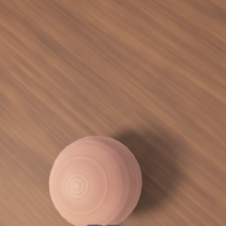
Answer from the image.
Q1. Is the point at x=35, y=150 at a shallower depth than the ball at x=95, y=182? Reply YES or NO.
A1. NO.

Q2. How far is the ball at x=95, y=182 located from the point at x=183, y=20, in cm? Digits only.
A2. 15

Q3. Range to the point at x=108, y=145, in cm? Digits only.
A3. 23

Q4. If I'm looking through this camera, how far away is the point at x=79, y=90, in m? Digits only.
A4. 0.30

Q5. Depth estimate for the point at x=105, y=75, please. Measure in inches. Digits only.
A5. 11

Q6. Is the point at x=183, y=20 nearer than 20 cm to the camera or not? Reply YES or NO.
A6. NO.

